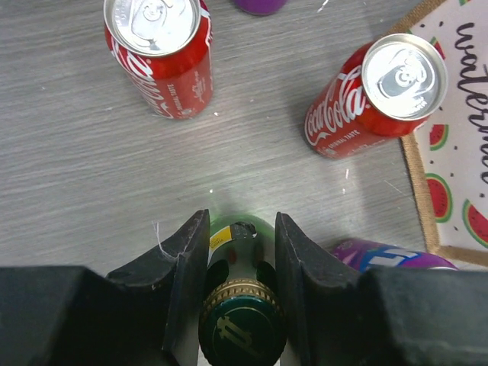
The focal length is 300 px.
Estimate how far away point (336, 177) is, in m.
0.29
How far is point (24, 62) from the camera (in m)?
0.27
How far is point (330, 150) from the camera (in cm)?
25.9
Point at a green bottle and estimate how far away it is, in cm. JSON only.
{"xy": [241, 331], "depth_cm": 9.2}
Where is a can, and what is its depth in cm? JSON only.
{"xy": [390, 85], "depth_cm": 17.6}
